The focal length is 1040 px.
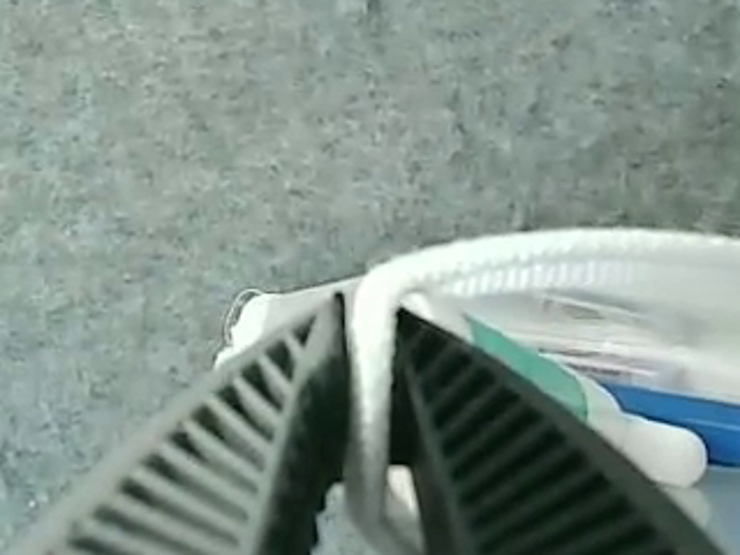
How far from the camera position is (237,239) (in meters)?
0.356

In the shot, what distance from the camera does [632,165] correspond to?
352 mm

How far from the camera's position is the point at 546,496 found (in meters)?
0.096

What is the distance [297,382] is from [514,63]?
0.273 metres

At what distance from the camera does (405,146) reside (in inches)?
14.17

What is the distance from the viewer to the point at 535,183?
0.355m

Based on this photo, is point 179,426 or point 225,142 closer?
point 179,426

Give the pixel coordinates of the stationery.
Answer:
(697, 428)

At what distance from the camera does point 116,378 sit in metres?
0.349

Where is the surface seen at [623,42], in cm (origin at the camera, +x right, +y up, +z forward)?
(9.1, 8.4, 36.4)

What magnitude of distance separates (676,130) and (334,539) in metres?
0.177

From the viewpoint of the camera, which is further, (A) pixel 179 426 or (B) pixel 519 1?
(B) pixel 519 1

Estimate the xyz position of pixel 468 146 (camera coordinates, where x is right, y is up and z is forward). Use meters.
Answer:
(0.034, 0.045, 0.359)

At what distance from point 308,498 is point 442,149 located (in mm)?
261

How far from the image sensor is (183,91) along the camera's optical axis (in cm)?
37.1

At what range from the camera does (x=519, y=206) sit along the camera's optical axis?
1.158 ft

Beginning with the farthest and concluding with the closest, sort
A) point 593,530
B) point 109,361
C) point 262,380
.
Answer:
point 109,361
point 262,380
point 593,530
